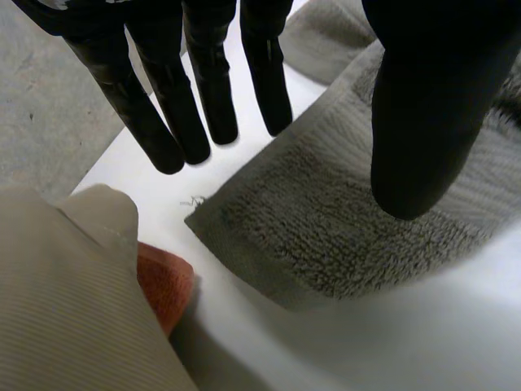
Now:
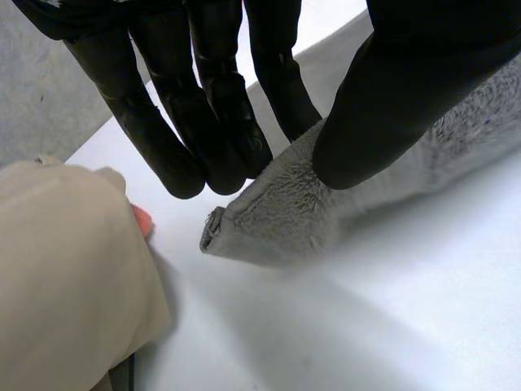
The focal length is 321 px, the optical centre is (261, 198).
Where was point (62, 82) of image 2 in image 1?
[54, 93]
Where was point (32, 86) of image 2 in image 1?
[17, 101]
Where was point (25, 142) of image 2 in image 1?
[17, 175]
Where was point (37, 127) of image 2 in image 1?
[29, 154]
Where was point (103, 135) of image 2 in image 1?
[114, 152]
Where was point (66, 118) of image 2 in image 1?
[65, 138]
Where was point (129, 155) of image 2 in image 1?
[147, 170]
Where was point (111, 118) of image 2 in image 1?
[123, 129]
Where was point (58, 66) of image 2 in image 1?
[46, 72]
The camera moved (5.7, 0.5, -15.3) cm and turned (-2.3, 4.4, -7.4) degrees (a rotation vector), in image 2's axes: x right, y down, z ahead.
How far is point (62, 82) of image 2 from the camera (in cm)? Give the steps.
Same point in image 1: (54, 93)
Lens distortion: small
Without the rotation = (54, 93) rotated by (2.3, -4.4, 7.4) degrees = (31, 43)
Parallax in y = 43 - 82 = -39 px
Pixels from centre = 43 - 198 = -155 px
Depth = (focal length * move down - pixels from centre * move ahead) / parallax = (321 * 0.5 - (-155) * (-15.3)) / (-39) = (160.5 - 2371.5) / (-39) = -2211 / (-39) = 56.7 cm
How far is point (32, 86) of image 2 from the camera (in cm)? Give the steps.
Same point in image 1: (17, 101)
Lens distortion: small
Without the rotation = (17, 101) rotated by (2.3, -4.4, 7.4) degrees = (-12, 45)
Parallax in x = -12 - 32 = -44 px
Pixels from centre = -12 - 261 = -273 px
Depth = (focal length * move right - pixels from centre * move ahead) / parallax = (321 * 5.7 - (-273) * (-15.3)) / (-44) = (1829.7 - 4176.9) / (-44) = -2347.2 / (-44) = 53.3 cm
